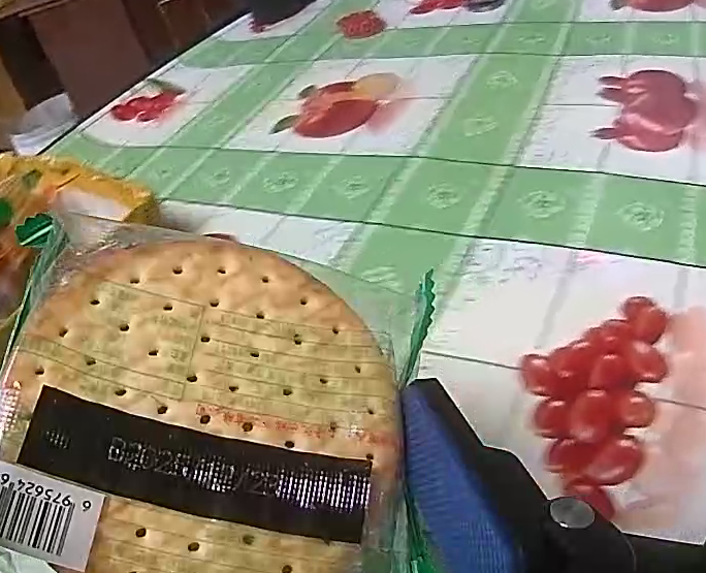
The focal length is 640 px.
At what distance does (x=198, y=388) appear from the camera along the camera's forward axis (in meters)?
0.109

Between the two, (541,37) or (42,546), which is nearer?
(42,546)

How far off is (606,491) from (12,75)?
2.286 m

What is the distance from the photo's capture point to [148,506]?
9.6 centimetres

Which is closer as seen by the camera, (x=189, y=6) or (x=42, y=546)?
(x=42, y=546)

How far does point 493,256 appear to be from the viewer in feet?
0.899

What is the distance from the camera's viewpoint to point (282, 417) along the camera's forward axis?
0.362 ft

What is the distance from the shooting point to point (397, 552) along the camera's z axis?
0.111 meters

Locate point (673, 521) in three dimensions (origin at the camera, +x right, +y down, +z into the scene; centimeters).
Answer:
(10.1, 7.2, 16.7)

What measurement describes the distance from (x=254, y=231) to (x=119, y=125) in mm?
242

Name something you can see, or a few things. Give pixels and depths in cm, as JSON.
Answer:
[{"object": "round cracker pack", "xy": [201, 436], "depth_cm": 10.5}, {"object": "fruit-print tablecloth", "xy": [645, 209], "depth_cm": 27.0}]

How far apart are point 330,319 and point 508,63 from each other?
34.2cm

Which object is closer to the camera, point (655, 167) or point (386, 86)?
point (655, 167)

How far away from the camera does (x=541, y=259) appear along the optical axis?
0.869ft

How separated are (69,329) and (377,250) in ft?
0.661

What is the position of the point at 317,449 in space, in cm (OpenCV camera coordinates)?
(-0.5, 2.9, 10.9)

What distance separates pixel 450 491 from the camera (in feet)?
0.333

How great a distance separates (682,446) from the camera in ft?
0.603
